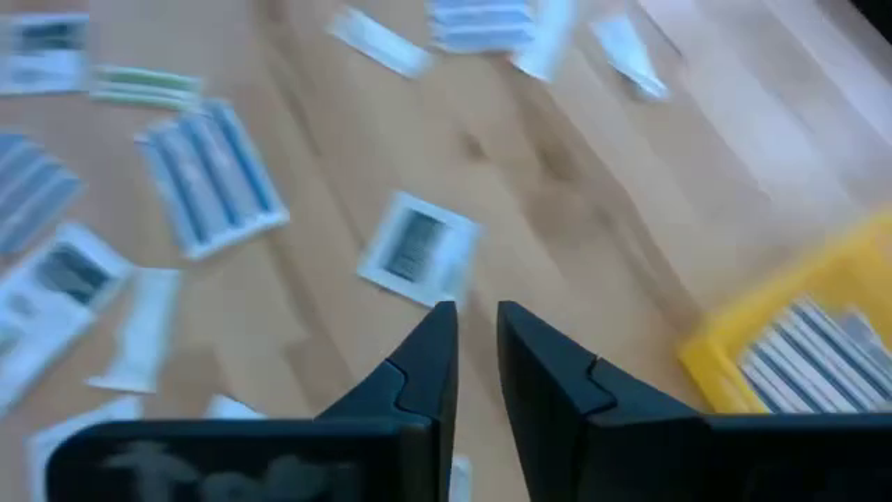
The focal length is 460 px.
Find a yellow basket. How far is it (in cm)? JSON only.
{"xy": [843, 276], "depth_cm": 24.0}
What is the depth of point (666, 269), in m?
0.243
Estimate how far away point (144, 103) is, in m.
0.263
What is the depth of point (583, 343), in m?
0.231
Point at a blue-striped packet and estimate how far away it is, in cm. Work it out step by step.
Position in the image: (220, 200)
Opposite edges: (164, 200), (259, 156)
Size in pixels = √((259 − 164)² + (200 − 156)²) = 105 px
Actual size ≈ 5.6 cm
Depth = focal length × actual size ÷ size in pixels = 460 × 5.6 ÷ 105 = 24.5 cm
